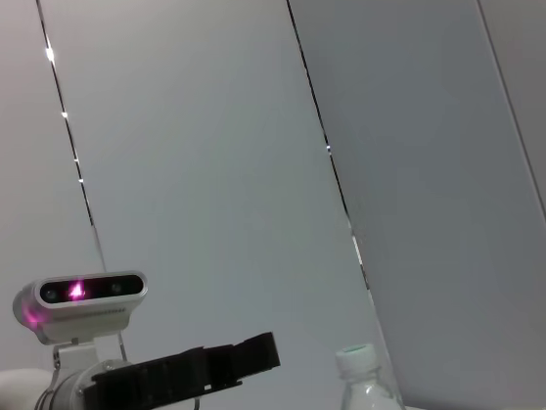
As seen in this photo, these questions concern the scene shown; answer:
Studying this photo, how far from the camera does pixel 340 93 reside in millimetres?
937

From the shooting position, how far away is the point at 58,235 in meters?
0.835

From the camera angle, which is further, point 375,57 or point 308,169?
point 308,169

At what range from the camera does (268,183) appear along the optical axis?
3.142ft

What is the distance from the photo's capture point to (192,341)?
2.863 feet

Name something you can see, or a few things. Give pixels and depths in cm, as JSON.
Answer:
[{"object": "wall panel seams", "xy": [65, 115], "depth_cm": 87.2}]

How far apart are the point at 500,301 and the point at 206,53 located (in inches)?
22.85

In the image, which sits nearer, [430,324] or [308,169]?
[430,324]

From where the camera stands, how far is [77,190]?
0.855 metres

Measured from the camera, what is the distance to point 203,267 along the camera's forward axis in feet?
2.942

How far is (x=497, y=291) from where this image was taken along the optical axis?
712 mm

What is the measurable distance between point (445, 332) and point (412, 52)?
1.247ft

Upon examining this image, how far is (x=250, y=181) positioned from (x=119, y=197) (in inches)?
8.00

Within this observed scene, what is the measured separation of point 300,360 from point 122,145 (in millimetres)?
428

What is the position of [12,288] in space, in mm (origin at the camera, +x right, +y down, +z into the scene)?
(-349, 112, 803)

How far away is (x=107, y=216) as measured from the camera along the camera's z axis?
865 millimetres

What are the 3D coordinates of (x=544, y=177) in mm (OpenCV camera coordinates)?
(281, -28, 616)

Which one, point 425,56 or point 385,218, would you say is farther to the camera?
point 385,218
